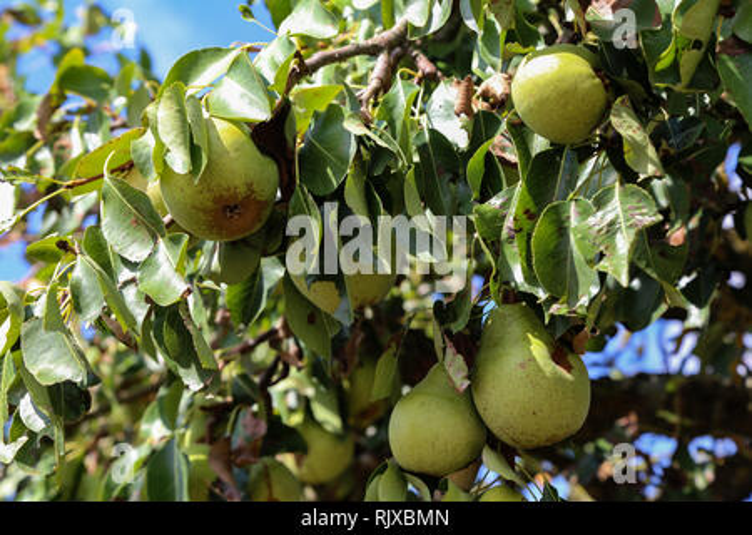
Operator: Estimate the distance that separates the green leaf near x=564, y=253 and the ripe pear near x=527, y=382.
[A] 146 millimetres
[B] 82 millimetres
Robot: B
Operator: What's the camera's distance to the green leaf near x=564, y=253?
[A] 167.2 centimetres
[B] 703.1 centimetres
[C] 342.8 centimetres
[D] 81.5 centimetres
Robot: D
